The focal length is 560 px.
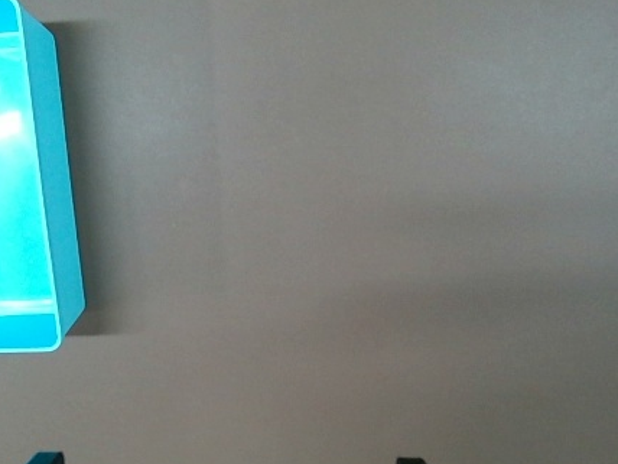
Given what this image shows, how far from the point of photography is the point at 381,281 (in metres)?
0.627

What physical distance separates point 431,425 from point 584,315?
0.697 feet

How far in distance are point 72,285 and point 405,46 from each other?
0.424 metres

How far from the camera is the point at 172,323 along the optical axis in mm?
620

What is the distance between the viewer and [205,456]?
645 millimetres

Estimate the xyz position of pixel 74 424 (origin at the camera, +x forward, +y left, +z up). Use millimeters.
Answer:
(629, 279, -228)

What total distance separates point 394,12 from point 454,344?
0.362 m

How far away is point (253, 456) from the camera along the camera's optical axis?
64.8 cm

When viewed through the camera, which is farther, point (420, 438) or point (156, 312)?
point (420, 438)

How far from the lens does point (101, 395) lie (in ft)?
2.056

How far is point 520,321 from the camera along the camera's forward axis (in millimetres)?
644

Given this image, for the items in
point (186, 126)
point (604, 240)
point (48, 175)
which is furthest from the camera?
point (604, 240)

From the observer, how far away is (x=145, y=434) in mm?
636

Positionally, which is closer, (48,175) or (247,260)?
(48,175)

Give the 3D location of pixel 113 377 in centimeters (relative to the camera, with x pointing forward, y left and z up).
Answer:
(62.4, 22.8, -17.0)

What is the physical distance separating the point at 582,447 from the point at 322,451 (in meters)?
0.310

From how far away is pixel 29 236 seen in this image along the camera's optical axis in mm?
598

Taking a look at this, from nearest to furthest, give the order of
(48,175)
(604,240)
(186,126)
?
(48,175) → (186,126) → (604,240)

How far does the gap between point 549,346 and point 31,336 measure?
570 mm

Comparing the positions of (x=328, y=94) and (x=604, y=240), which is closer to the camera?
(x=328, y=94)

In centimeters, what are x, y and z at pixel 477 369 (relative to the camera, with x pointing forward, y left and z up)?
(64.9, -19.3, -15.9)

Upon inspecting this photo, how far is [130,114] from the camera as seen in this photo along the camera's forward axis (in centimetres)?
58.7

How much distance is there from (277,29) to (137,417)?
45.8cm
